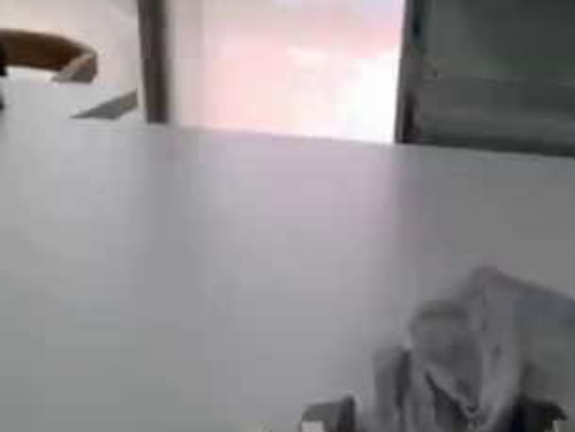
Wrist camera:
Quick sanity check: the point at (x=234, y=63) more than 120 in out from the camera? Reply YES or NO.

NO.

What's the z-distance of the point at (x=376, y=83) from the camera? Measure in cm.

171

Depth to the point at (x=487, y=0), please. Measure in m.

1.40

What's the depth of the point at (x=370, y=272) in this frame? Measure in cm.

35

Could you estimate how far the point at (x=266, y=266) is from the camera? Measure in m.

0.36

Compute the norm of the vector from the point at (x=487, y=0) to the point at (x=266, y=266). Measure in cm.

125

